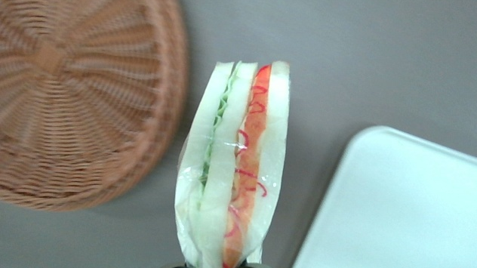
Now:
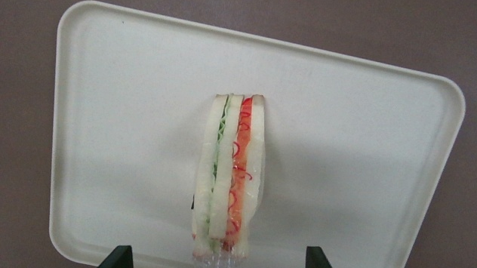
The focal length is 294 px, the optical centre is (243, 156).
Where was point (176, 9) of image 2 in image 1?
[449, 138]
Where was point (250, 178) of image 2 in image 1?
moved
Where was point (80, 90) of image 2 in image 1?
[341, 190]
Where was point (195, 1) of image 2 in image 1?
[469, 133]
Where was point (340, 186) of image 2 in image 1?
out of view
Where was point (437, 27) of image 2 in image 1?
out of view
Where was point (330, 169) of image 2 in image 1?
out of view
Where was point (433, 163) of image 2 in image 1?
out of view
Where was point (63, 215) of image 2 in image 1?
out of view
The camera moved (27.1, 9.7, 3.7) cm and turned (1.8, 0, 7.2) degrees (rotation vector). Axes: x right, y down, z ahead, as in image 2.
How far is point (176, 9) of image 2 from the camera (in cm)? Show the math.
Same point in image 1: (449, 138)
Lens distortion: small
Without the rotation = (449, 138) rotated by (-1.8, 0, -7.2) degrees = (445, 122)
Shift in x = 445 - 176 = 269 px
Pixels from centre = 445 - 243 = 202 px
Depth = (focal length * move right - pixels from centre * move ahead) / shift = (294 * 27.1 - 202 * 3.7) / 269 = (7967.4 - 747.4) / 269 = 7220 / 269 = 26.8 cm
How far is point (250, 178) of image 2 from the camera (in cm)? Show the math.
Same point in image 1: it moved, so can't triangulate
Estimated depth ≈ 23.3 cm
